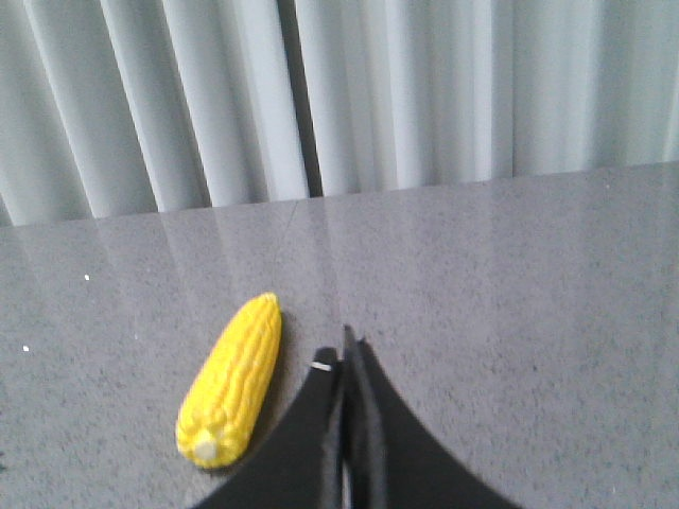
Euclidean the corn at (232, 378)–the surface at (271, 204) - 47.1cm
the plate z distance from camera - not found
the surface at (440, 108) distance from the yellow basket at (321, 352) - not visible
